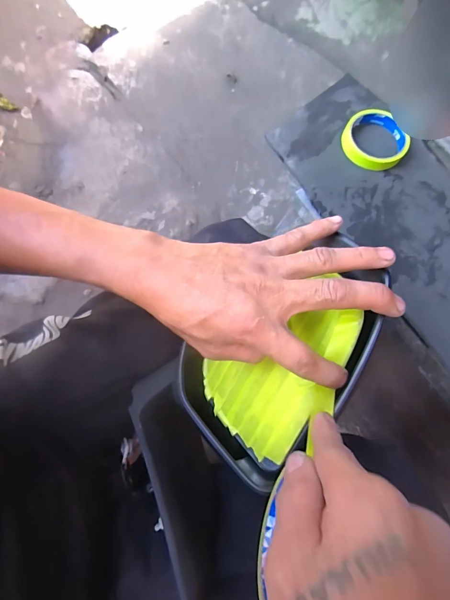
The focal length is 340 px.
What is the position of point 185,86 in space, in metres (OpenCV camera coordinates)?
(-0.106, -0.567, 0.898)

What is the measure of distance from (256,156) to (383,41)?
54.9 centimetres

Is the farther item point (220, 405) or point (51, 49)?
point (51, 49)

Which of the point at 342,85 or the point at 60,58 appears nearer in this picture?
the point at 342,85

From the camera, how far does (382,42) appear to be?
97.0cm

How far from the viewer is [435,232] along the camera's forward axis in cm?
45.8

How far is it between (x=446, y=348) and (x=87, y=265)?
1.318 feet

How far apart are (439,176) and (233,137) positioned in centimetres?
52.8

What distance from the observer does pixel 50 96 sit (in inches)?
34.91

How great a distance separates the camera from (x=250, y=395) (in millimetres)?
300

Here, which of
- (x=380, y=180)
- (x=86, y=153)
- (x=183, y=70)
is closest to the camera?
(x=380, y=180)

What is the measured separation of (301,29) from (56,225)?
111.7 cm

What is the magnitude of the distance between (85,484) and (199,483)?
12.4cm

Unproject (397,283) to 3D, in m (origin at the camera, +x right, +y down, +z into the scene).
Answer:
(0.214, -0.021, 0.422)

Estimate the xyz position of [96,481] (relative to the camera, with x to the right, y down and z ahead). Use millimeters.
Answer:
(-140, 198, 369)

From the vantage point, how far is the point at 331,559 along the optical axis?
128mm

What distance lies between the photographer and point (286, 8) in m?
1.03

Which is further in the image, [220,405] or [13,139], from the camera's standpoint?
[13,139]

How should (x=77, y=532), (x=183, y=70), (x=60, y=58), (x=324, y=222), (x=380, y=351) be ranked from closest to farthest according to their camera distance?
(x=324, y=222) < (x=77, y=532) < (x=380, y=351) < (x=183, y=70) < (x=60, y=58)

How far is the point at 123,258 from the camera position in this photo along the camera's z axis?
0.811ft

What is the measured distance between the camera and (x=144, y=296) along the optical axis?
24.7 cm

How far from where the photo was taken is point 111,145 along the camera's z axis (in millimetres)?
862

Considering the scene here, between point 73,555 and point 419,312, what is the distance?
1.486 ft
